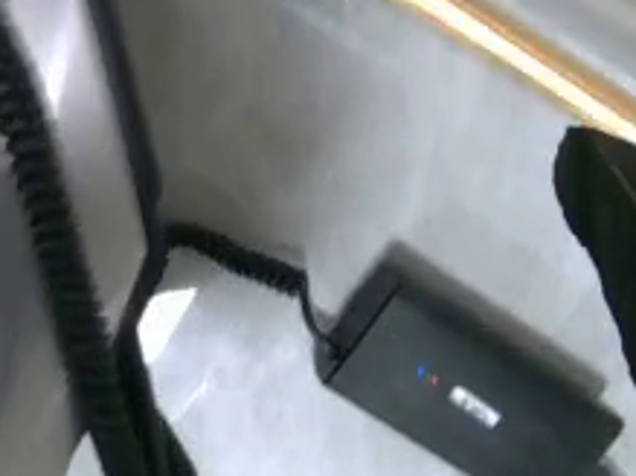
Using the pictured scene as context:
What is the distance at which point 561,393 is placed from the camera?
768 mm

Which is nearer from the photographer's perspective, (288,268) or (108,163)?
(108,163)

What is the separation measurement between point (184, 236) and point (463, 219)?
203mm

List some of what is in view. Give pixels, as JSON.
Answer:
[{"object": "gold handle", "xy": [512, 44]}]

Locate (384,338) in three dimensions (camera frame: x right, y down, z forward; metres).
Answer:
(0.045, 0.073, 0.740)

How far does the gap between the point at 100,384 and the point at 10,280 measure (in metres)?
0.071

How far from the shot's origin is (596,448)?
2.590 ft

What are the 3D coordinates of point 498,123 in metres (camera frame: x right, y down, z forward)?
(0.122, -0.083, 0.703)

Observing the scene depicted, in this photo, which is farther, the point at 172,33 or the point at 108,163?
the point at 172,33

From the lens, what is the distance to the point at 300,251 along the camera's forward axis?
28.36 inches

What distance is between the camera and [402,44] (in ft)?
2.205

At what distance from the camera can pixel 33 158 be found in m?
0.407

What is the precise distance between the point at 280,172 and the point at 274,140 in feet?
0.080

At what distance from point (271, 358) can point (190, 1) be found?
0.922 ft

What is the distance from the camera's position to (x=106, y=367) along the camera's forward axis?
0.461 m

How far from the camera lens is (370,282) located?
28.68 inches

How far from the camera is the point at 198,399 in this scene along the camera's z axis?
2.486 feet
